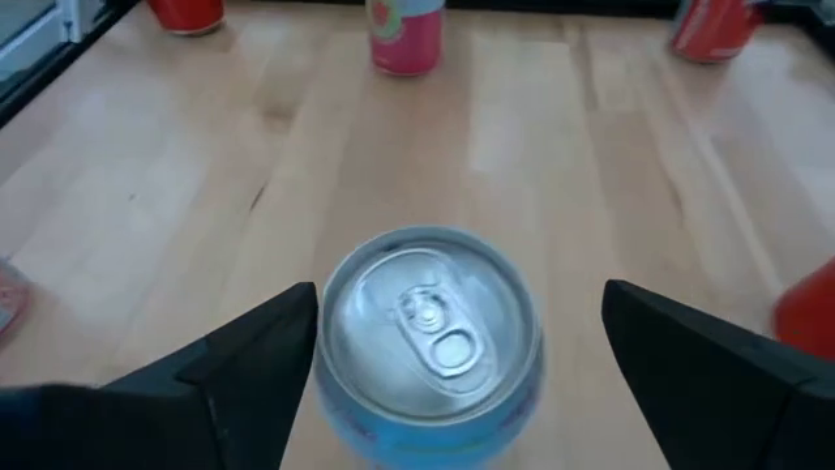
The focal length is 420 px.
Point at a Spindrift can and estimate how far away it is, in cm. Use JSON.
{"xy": [431, 347], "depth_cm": 9.7}
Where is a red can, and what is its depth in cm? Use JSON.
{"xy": [718, 24], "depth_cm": 35.6}
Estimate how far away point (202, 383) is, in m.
0.06
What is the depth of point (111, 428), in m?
0.04
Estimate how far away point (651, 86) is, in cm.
36.6
